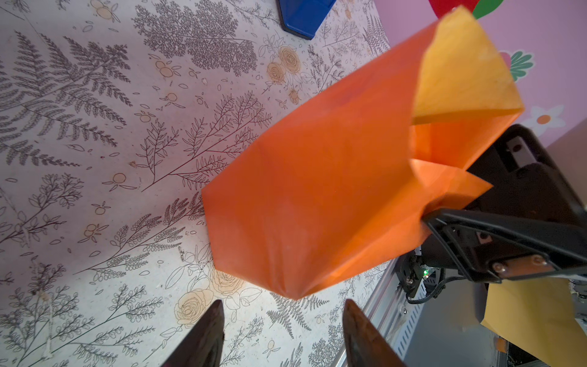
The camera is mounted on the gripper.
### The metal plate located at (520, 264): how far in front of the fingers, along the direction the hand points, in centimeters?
4 centimeters

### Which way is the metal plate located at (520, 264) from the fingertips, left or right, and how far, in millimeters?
160 millimeters right

